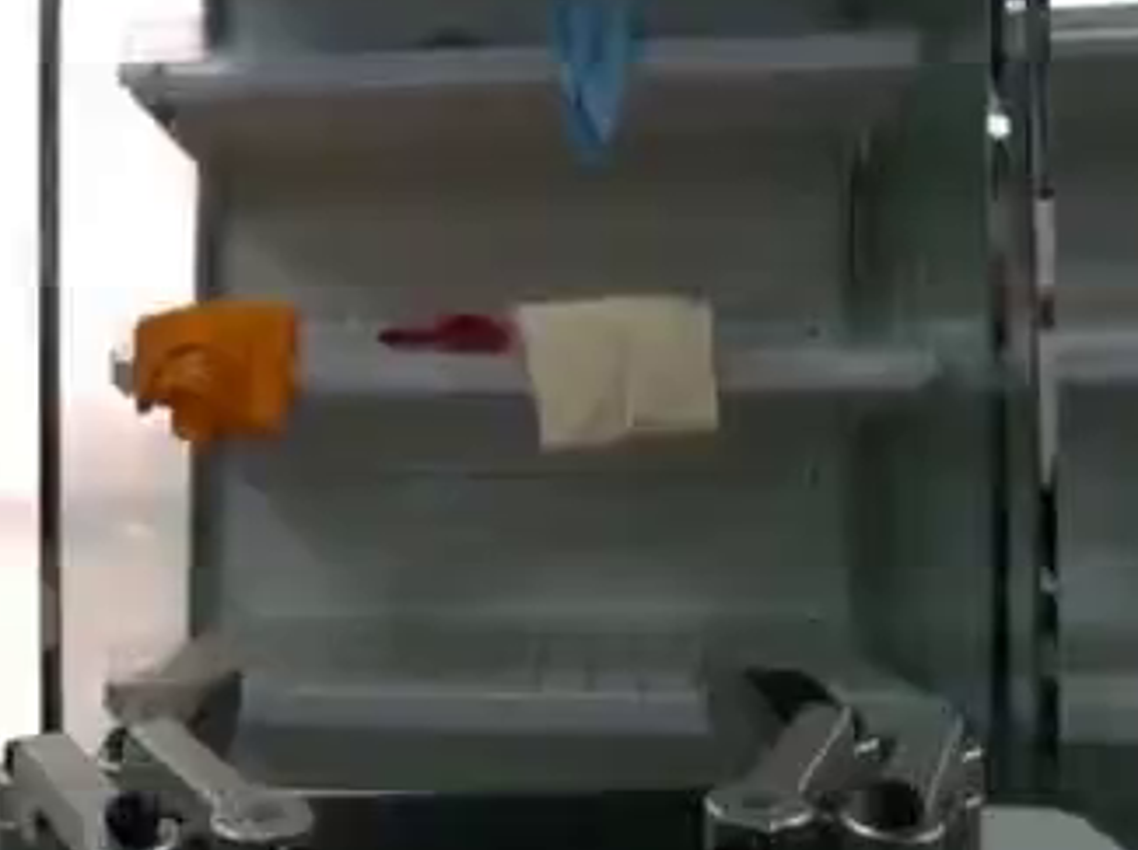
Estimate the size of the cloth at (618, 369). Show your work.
Physical size ≈ 19.3 cm
Opposite edges: (529, 379), (713, 360)
Size in pixels = √((713 - 529)² + (379 - 360)²) = 185 px
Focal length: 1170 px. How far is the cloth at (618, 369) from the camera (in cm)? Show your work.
Depth = focal length · physical size / size in pixels = 1170 · 19.3 / 185 = 122.1 cm
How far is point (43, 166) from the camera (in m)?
1.19
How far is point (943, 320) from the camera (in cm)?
121.8
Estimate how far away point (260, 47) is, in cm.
169.3
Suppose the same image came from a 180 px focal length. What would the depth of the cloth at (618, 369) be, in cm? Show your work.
Depth = focal length · physical size / size in pixels = 180 · 19.3 / 185 = 18.8 cm
